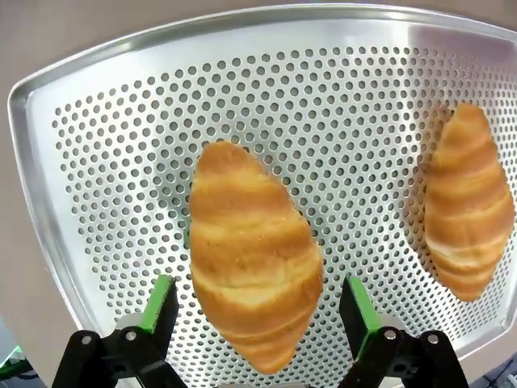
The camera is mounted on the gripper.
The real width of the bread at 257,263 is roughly 6.4cm.
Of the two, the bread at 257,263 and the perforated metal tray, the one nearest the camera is the bread.
